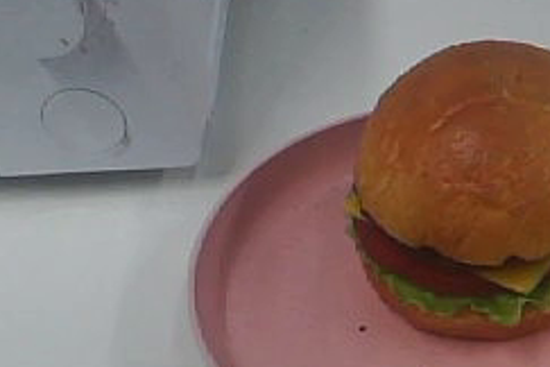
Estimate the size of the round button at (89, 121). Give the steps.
Actual span ≈ 3.4 cm
Endpoints: (41, 121), (125, 121)
Span in pixels = 125 − 41 = 84 px
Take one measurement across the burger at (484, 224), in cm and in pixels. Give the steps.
Actual span ≈ 11.2 cm
Endpoints: (475, 338), (500, 40)
Span in pixels = √((500 − 475)² + (338 − 40)²) = 299 px
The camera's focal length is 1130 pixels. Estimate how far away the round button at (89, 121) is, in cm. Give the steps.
Depth = focal length × actual span ÷ span in pixels = 1130 × 3.4 ÷ 84 = 45.7 cm
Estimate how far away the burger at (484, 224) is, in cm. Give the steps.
Depth = focal length × actual span ÷ span in pixels = 1130 × 11.2 ÷ 299 = 42.3 cm
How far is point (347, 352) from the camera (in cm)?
45.2
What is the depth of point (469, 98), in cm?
39.8
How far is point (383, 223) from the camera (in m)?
0.418
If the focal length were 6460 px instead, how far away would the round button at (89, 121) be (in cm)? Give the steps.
Depth = focal length × actual span ÷ span in pixels = 6460 × 3.4 ÷ 84 = 261.5 cm
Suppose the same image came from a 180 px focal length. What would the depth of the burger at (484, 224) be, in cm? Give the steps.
Depth = focal length × actual span ÷ span in pixels = 180 × 11.2 ÷ 299 = 6.7 cm
